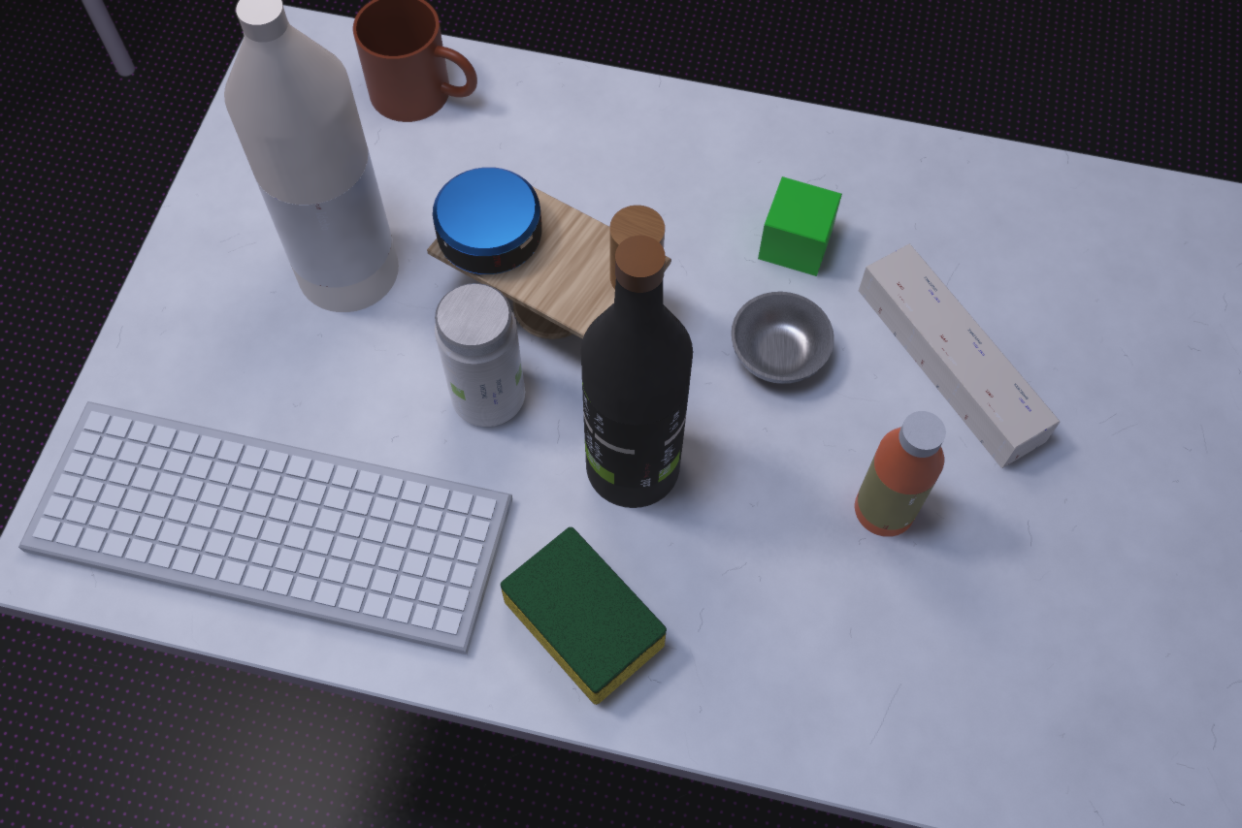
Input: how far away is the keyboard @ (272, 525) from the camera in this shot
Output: 98.2 cm, roughly.
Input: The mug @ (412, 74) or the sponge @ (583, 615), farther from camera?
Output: Farther: the mug
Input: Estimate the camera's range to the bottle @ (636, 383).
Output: That's 83.3 cm.
